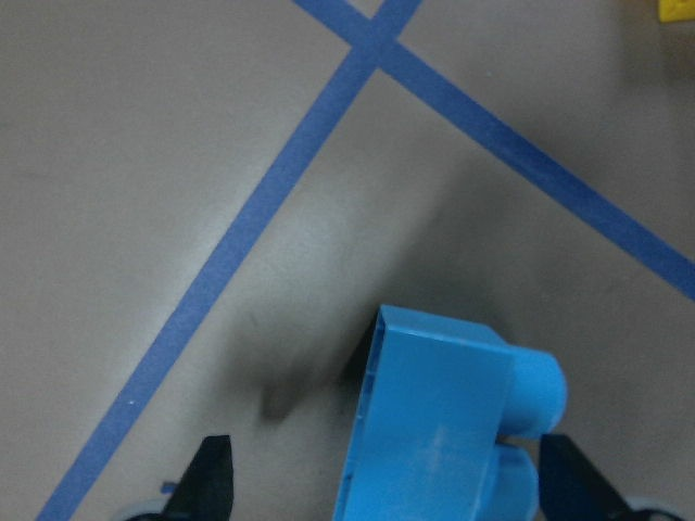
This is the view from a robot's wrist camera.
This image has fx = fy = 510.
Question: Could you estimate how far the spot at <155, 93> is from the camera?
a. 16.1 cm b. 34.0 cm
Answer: a

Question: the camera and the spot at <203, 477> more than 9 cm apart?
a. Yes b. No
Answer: a

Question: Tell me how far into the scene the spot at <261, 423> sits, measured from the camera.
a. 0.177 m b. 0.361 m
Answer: a

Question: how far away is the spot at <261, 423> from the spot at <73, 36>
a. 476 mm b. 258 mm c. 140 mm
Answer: c

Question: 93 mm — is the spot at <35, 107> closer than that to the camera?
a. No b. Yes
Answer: a

